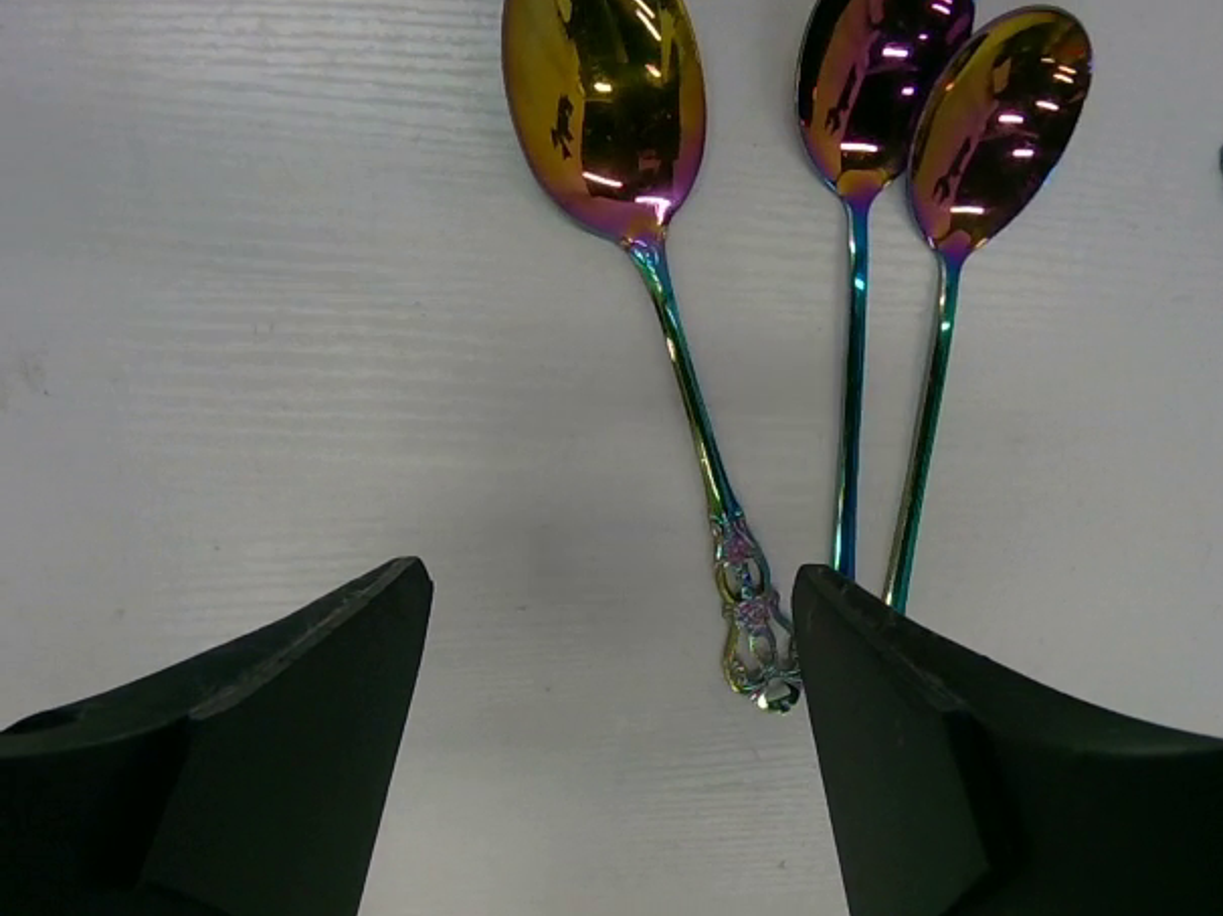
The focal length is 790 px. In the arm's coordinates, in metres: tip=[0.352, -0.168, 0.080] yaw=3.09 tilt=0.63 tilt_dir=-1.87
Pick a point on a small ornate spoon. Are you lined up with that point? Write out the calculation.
Small ornate spoon: at (878, 45)
Spot straight below the gripper: (577, 490)
Gap right in the image ≈ 0.060 m
Gap up in the image ≈ 0.101 m
Image right, in the arm's axes = (cos(yaw), sin(yaw)) = (cos(3.09), sin(3.09)) = (-0.999, 0.052)
Image up, in the arm's axes = (-sin(yaw), cos(yaw)) = (-0.052, -0.999)
Move = gap right × image right + gap up × image up = 0.060 × (-0.999, 0.052) + 0.101 × (-0.052, -0.999) = (-0.065, -0.098) m
Goal = tip + move = (0.352, -0.168) + (-0.065, -0.098) = (0.287, -0.266) m
Length of the move = √((-0.065)² + (-0.098)²) = 0.118 m
Lined up (within 0.02 m)? 0.118 ≥ 0.02, so no
